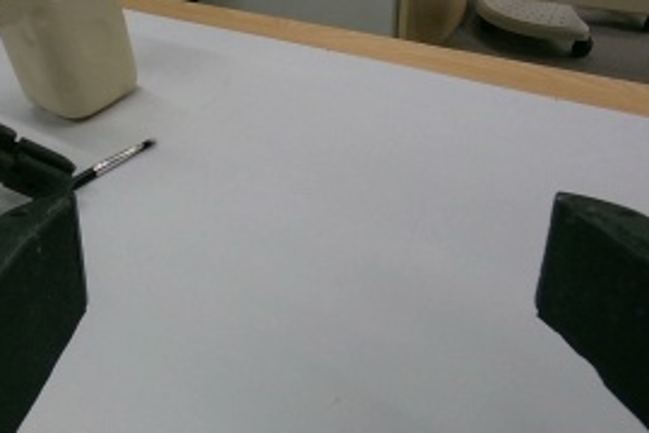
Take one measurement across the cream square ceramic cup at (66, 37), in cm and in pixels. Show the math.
Real size ~ 9.7 cm
Edge pixels: (7, 57), (124, 18)
Size in the image = sqrt((124 - 7)**2 + (57 - 18)**2) = 123 px
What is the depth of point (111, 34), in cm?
40.9
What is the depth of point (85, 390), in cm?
23.3
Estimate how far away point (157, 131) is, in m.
0.404
